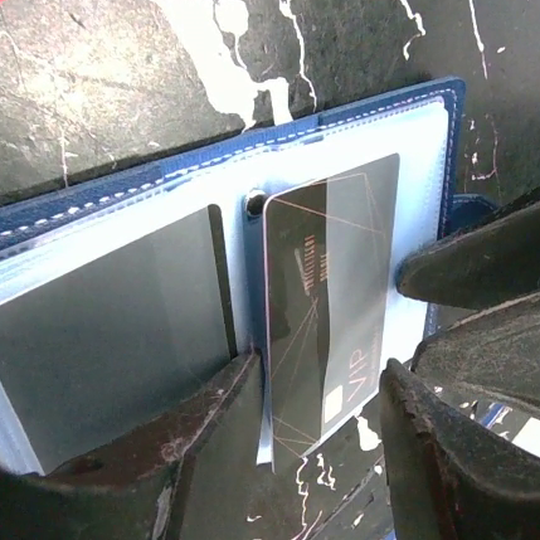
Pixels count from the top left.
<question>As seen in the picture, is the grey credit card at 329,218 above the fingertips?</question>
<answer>yes</answer>
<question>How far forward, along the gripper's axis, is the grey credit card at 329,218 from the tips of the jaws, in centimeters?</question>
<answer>2.4 centimeters</answer>
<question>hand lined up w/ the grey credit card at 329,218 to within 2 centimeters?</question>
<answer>no</answer>
